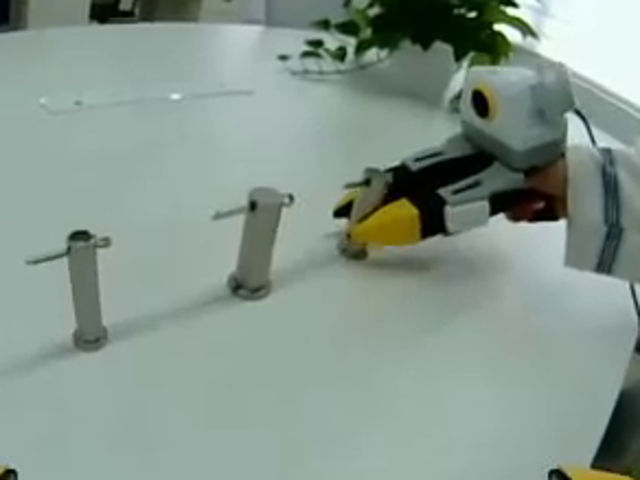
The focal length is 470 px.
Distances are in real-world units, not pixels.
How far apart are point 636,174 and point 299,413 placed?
28.4 cm

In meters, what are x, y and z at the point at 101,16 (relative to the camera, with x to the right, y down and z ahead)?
(-1.764, -1.917, 3.258)

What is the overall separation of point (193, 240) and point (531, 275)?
294 mm

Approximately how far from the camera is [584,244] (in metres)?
0.304

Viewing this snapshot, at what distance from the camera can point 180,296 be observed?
0.257 metres

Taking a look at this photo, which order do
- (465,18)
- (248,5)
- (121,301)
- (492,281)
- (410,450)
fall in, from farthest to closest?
(248,5) → (465,18) → (492,281) → (121,301) → (410,450)

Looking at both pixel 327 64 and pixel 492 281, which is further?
pixel 327 64

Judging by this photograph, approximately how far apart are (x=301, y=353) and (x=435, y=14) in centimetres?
76.8

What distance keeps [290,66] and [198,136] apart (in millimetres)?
452

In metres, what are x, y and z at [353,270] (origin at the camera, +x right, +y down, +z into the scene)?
(0.024, 0.021, 0.326)

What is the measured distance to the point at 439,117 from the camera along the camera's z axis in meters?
0.803

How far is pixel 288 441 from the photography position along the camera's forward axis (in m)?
0.197

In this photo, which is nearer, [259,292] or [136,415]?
[136,415]

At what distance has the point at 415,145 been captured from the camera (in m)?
0.614

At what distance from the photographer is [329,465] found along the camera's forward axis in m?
0.191

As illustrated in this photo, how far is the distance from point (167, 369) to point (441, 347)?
16.6 cm

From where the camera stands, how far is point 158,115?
0.490m

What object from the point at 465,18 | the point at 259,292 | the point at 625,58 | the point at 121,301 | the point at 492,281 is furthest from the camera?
the point at 625,58

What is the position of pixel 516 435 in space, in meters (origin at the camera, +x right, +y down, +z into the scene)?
(0.114, 0.108, 0.231)

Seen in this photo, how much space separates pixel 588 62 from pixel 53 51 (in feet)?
7.684

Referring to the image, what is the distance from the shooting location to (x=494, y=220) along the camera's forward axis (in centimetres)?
47.1

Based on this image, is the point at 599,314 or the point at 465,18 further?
the point at 465,18

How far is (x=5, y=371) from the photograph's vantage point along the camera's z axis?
0.179m
